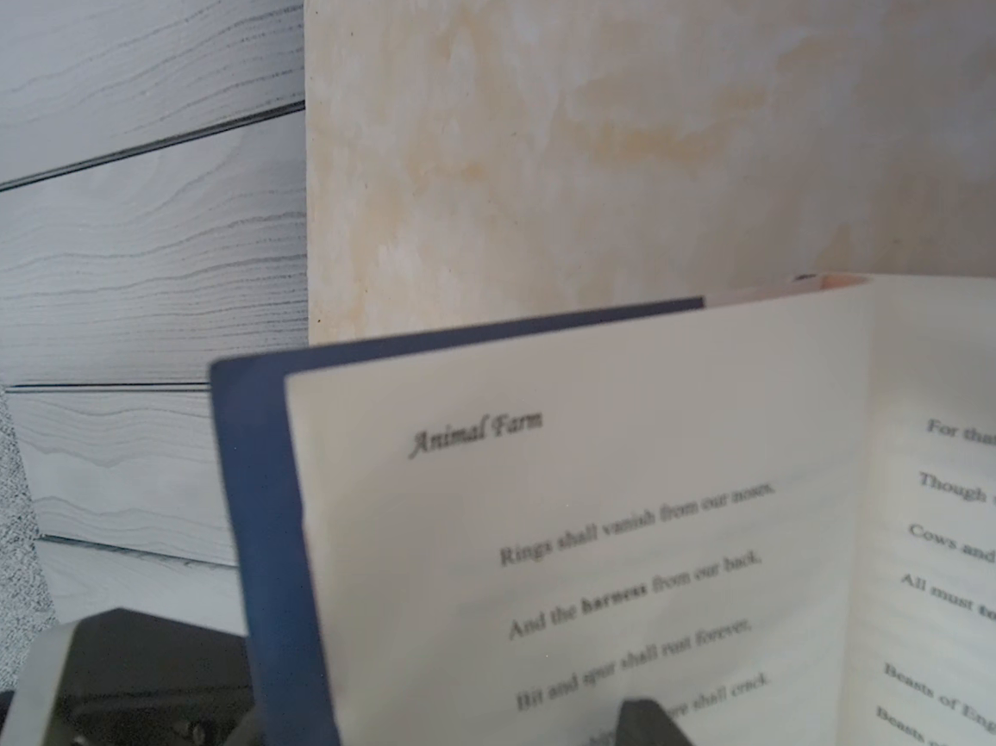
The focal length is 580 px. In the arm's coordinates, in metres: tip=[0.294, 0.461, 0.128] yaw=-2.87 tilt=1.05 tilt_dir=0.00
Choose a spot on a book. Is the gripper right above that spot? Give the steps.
Book: at (889, 518)
Going straight down, the gripper lands at: (830, 530)
Offset right in the image ≈ 0.021 m
Offset up in the image ≈ 0.018 m
Image right, in the arm's axes = (cos(yaw), sin(yaw)) = (cos(-2.87), sin(-2.87)) = (-0.963, -0.268)
Image up, in the arm's axes = (-sin(yaw), cos(yaw)) = (0.268, -0.963)
Move = offset right × image right + offset up × image up = 0.021 × (-0.963, -0.268) + 0.018 × (0.268, -0.963) = (-0.015, -0.023) m
Goal = tip + move = (0.294, 0.461) + (-0.015, -0.023) = (0.279, 0.438) m
Distance to move = √((-0.015)² + (-0.023)²) = 0.027 m
Lined up (within 0.02 m)? 0.027 ≥ 0.02, so no
